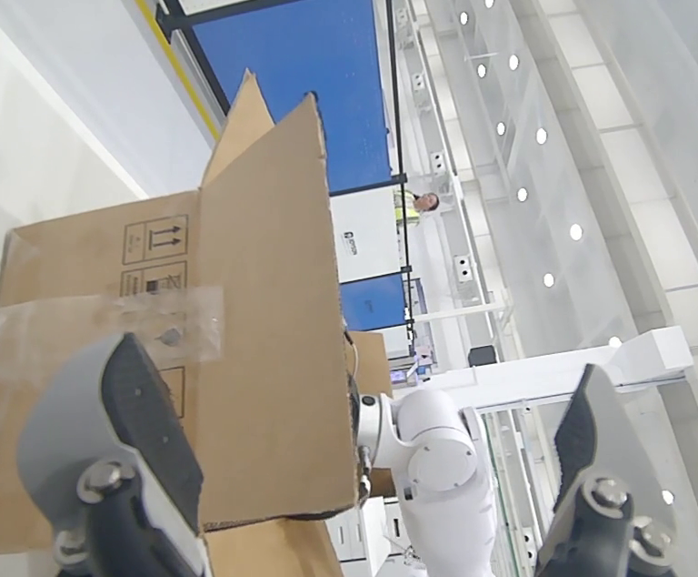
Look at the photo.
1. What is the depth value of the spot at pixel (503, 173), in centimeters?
715.8 centimeters
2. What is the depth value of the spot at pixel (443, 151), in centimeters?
728.6 centimeters
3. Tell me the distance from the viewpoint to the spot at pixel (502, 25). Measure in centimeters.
716.7 centimeters
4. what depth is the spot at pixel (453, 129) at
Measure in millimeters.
7494 millimeters
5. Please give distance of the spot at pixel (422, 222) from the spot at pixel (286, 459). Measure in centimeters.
724.5 centimeters
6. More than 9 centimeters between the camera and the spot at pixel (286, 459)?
Yes
